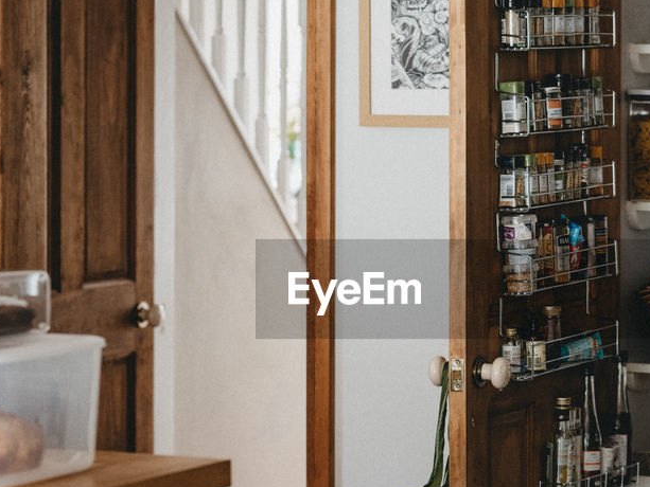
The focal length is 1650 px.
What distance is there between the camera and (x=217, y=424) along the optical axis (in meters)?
5.02

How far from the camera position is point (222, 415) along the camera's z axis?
16.6 ft

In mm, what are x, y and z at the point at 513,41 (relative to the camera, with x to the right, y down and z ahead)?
(376, -403, 3287)

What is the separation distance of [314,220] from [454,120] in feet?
2.51

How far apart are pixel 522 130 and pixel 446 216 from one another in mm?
515

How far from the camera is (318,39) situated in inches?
150

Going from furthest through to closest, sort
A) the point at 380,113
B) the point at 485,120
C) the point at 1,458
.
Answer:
the point at 380,113, the point at 485,120, the point at 1,458

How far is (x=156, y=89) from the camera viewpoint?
15.5 ft

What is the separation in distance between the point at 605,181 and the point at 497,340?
0.71 metres

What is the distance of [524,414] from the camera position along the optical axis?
3486 mm

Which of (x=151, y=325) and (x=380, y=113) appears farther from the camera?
(x=151, y=325)

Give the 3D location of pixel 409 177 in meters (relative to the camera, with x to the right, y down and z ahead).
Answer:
(0.19, -0.15, 3.76)

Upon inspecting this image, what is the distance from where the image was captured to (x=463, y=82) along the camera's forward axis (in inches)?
123

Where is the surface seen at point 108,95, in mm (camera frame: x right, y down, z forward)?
(-578, -396, 4515)

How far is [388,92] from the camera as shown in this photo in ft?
12.4

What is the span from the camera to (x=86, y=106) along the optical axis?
4.44 meters

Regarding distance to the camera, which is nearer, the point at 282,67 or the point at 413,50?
the point at 413,50

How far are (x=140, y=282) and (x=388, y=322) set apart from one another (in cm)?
106

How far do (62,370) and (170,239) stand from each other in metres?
2.13

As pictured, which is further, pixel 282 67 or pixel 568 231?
pixel 282 67

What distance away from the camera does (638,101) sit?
3.99 meters

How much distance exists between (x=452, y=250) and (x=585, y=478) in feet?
2.57

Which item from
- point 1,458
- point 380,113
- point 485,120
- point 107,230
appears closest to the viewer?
point 1,458
